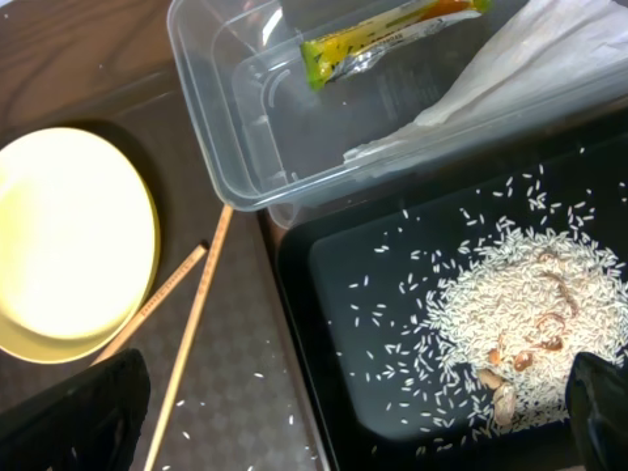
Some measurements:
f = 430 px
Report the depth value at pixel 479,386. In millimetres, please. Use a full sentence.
Measured from the camera, pixel 479,386 is 279 mm away.
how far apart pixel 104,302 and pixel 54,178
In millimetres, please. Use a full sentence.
Between pixel 104,302 and pixel 54,178, the distance is 117 mm.
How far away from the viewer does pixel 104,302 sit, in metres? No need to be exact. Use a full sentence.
The estimated depth of pixel 104,302 from the camera is 0.36 m.
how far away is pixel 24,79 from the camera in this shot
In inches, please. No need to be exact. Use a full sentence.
Along the camera's viewing axis, pixel 24,79 is 16 in out.
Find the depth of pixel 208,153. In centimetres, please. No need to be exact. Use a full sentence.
The camera sees pixel 208,153 at a depth of 23 cm.
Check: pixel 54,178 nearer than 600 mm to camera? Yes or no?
Yes
